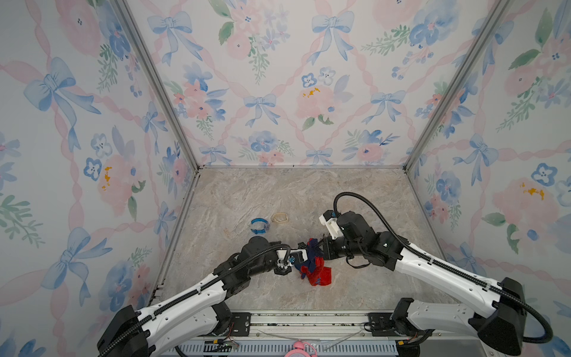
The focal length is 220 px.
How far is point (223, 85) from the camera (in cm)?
92.1
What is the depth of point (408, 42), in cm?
81.2
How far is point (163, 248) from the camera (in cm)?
97.0
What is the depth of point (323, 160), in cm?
124.7
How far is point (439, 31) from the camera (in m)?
0.779
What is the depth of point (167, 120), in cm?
99.5
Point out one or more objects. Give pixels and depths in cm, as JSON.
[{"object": "pink round object", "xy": [304, 346], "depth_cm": 72.2}, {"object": "aluminium base rail", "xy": [269, 326], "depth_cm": 76.7}]
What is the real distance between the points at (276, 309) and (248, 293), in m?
0.117
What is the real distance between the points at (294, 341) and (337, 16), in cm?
110.0
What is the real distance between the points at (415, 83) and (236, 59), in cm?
73.4
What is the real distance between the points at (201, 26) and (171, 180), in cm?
63.6
